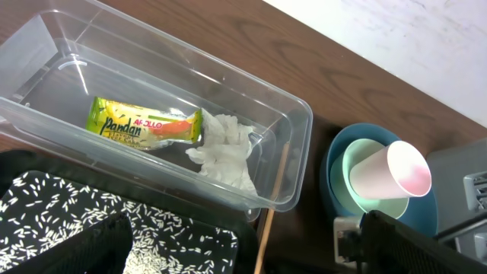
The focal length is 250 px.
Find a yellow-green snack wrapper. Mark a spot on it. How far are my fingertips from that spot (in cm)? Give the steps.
Where the fingertips would meet: pixel (242, 225), depth: about 9.5 cm
Yellow-green snack wrapper: pixel (144, 125), depth: about 30.5 cm
Ahead = object depth - fingertip depth = 30.5 - 9.5 = 21.0 cm
Right of the fingertips: about -12.3 cm
Down from the fingertips: about -4.9 cm
Distance = sqrt(ahead^2 + right^2 + down^2) = sqrt(21.0^2 + (-12.3)^2 + (-4.9)^2) = 24.8 cm
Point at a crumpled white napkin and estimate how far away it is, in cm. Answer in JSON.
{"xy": [224, 152], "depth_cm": 29.4}
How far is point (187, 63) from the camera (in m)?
0.283
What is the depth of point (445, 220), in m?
0.412
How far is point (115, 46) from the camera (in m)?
0.296
